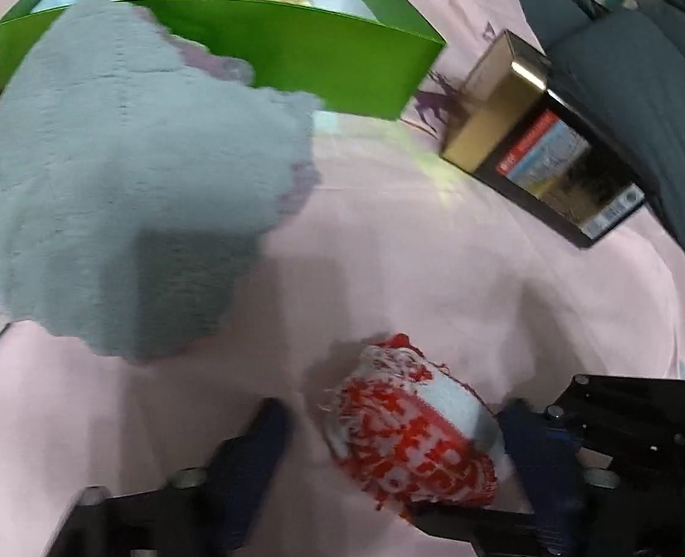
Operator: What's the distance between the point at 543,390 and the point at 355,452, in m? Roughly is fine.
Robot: about 0.12m
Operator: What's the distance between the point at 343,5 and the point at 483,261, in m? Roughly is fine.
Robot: about 0.31m
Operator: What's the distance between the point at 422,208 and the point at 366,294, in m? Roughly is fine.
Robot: about 0.08m
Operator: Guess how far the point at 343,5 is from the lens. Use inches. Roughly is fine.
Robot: about 13in
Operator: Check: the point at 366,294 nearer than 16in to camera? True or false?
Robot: true
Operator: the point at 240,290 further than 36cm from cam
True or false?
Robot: false
